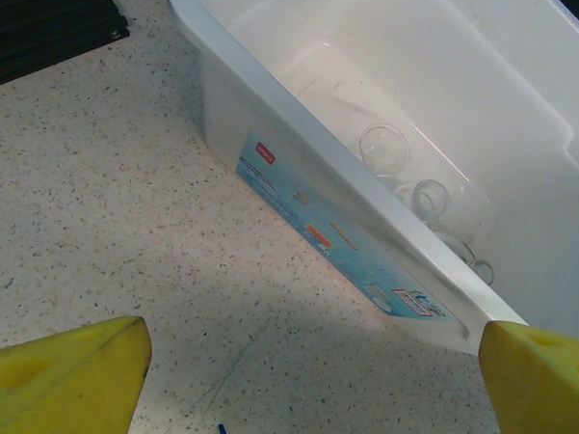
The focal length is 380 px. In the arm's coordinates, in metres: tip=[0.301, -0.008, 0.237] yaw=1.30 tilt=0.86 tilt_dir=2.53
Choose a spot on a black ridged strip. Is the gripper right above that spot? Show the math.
Black ridged strip: pixel (54, 18)
Where the gripper would land: (213, 329)
Error right in the image ~ -0.153 m
Error up in the image ~ 0.243 m
Image right, in the arm's axes = (cos(yaw), sin(yaw)) = (cos(1.30), sin(1.30)) = (0.267, 0.964)
Image up, in the arm's axes = (-sin(yaw), cos(yaw)) = (-0.964, 0.267)
Move = error right * image right + error up * image up = -0.153 * (0.267, 0.964) + 0.243 * (-0.964, 0.267) = (-0.275, -0.083) m
Target = tip + move = (0.301, -0.008) + (-0.275, -0.083) = (0.026, -0.091) m
Length of the move = sqrt((-0.275)**2 + (-0.083)**2) = 0.287 m
Lined up (within 0.02 m)? 0.287 >= 0.02, so no
